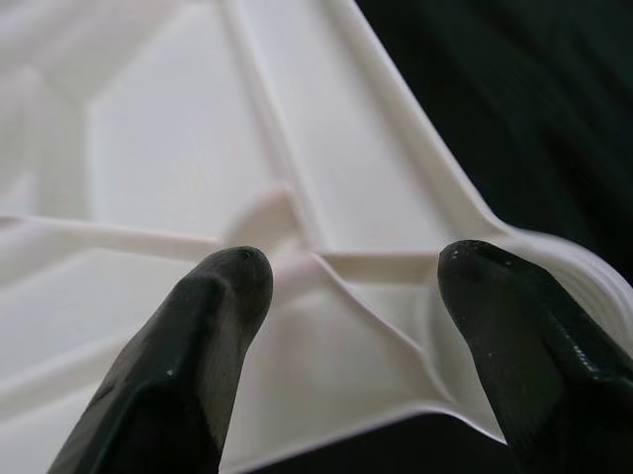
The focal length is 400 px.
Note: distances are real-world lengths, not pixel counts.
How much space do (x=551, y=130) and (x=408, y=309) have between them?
9.0cm

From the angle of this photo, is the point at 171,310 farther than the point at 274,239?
No

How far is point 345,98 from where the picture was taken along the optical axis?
0.530 ft

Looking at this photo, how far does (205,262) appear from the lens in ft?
0.295

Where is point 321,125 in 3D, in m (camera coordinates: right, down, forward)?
(0.000, -0.044, 0.158)

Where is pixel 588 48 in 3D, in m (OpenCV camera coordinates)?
(0.107, -0.076, 0.161)

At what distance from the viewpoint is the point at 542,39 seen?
0.546 ft

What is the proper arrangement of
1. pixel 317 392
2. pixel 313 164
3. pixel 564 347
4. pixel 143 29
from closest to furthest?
1. pixel 564 347
2. pixel 317 392
3. pixel 313 164
4. pixel 143 29

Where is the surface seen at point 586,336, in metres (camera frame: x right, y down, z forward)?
(0.040, 0.015, 0.060)

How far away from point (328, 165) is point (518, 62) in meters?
0.091

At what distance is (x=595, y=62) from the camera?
0.158 meters

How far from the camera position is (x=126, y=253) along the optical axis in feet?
0.503

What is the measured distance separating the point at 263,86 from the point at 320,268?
9.3 cm

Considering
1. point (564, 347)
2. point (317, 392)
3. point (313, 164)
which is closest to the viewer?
point (564, 347)

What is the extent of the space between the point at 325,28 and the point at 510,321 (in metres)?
0.156

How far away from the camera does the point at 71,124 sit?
0.198m

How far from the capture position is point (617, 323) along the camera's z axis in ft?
0.334

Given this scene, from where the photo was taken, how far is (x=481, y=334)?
85 millimetres

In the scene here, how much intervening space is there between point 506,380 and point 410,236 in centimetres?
6.2

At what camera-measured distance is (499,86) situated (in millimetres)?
160

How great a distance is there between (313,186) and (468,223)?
2.15 inches

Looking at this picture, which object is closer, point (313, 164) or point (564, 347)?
point (564, 347)

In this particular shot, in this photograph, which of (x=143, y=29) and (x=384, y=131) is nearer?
(x=384, y=131)
